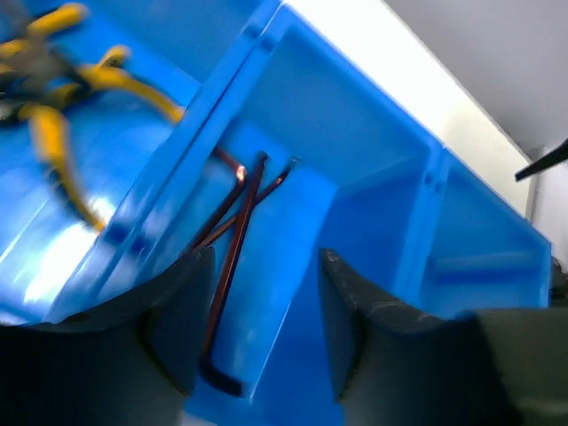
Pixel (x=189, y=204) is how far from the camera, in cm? 27.1 centimeters.
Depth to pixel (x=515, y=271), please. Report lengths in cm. 31.1 centimeters.
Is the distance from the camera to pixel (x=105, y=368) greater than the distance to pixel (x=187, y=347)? Nope.
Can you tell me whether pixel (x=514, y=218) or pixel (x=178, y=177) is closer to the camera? Pixel (x=178, y=177).
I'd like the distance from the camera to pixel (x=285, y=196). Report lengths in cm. 31.3 centimeters.
